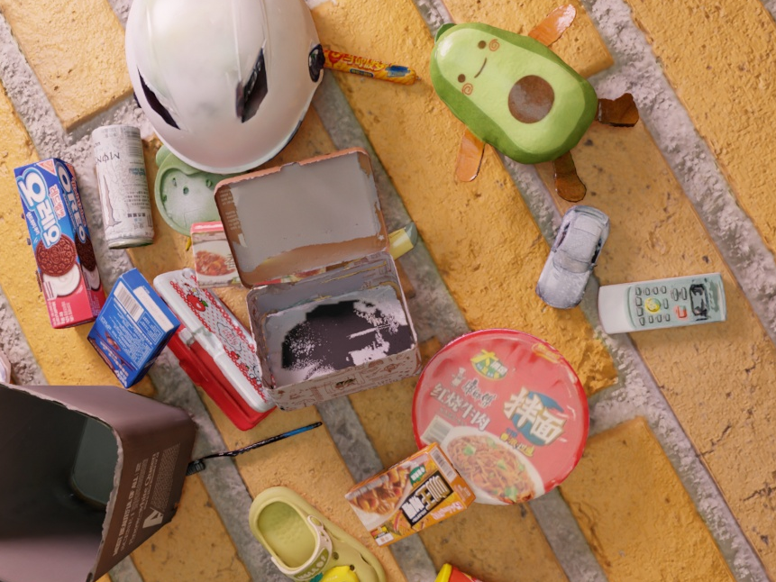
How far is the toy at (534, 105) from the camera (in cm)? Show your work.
Opposite edges: (437, 95), (632, 95)
Physical span ≈ 21.6 cm
Span in pixels = 632 - 437 = 195 px
Focal length ≈ 830 px
Distance from the camera = focal length × physical span / span in pixels = 830 × 21.6 / 195 = 91.9 cm
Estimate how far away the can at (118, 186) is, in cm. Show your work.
Opposite edges: (114, 124), (130, 247)
Physical span ≈ 15.1 cm
Span in pixels = √((130 - 114)² + (247 - 124)²) = 124 px
Distance from the camera = focal length × physical span / span in pixels = 830 × 15.1 / 124 = 101.1 cm
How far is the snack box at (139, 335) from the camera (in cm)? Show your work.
Opposite edges: (135, 268), (125, 387)
Physical span ≈ 14.2 cm
Span in pixels = √((135 - 125)² + (387 - 268)²) = 119 px
Distance from the camera = focal length × physical span / span in pixels = 830 × 14.2 / 119 = 99.0 cm
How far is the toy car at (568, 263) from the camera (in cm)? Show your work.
Opposite edges: (592, 207), (552, 307)
Physical span ≈ 12.2 cm
Span in pixels = √((592 - 552)² + (307 - 207)²) = 108 px
Distance from the camera = focal length × physical span / span in pixels = 830 × 12.2 / 108 = 93.8 cm
